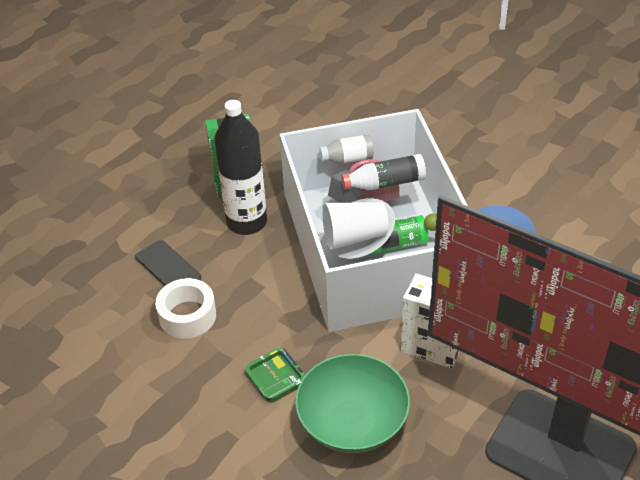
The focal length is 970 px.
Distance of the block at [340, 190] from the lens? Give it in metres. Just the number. 1.98
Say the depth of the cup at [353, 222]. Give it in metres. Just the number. 1.85
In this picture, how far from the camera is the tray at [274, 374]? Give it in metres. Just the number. 1.79
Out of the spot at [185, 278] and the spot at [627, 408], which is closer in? spot at [627, 408]
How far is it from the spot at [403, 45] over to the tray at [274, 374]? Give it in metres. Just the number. 1.08
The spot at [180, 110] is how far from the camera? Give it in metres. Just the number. 2.35
